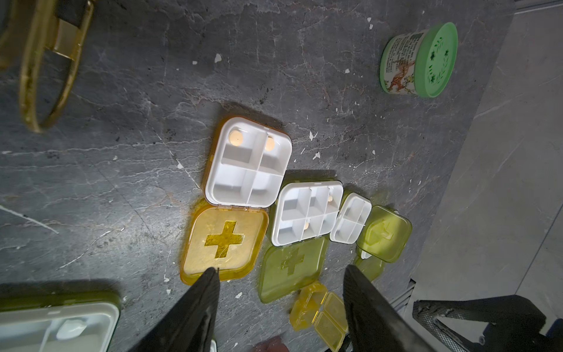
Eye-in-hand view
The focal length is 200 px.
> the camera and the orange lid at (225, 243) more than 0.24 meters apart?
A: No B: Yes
A
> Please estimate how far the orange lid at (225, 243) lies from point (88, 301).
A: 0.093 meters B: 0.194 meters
A
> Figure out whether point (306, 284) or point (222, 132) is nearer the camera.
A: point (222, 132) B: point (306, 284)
A
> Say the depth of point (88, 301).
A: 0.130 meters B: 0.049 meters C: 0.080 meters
A
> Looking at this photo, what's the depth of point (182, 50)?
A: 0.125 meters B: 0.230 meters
A
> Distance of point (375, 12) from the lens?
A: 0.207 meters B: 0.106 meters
A
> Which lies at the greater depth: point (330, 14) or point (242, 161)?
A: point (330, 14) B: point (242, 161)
A
